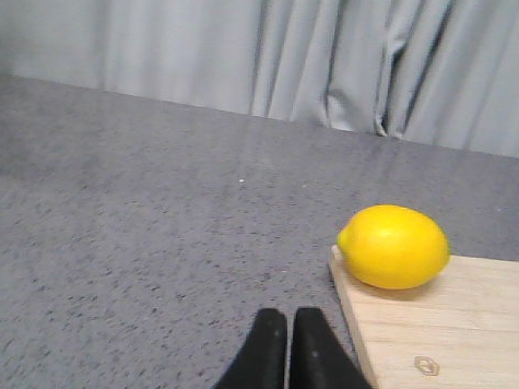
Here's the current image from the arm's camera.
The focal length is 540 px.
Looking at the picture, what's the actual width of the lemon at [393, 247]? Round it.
8 centimeters or so.
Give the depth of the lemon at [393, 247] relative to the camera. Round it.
Approximately 40 centimeters.
